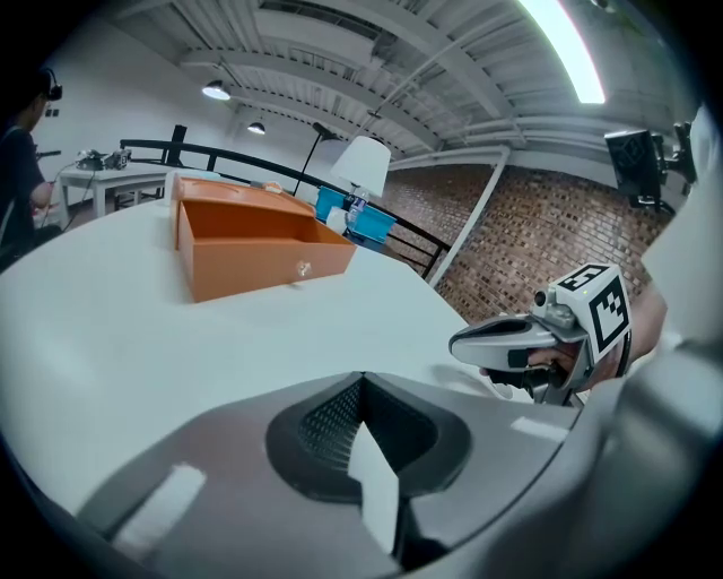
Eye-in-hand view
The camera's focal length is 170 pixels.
Is point [491, 308] or point [444, 231] the nearer one?
=> Point [491, 308]
Is point [503, 297] nearer the camera than point [249, 323], or is it the reverse?
=> Point [249, 323]
Please determine whether point [428, 371] is closer to the camera than point [279, 152]. Yes or no?
=> Yes
How distant is point [491, 308] from point [279, 152]? No need to be exact.
=> 19 ft
Please determine how far apart point [444, 231] and point [462, 371] are. No need to be exact.
=> 8 ft
Tell me the distance between point [249, 323] and point [503, 297]. No need to be exact.
=> 7 ft
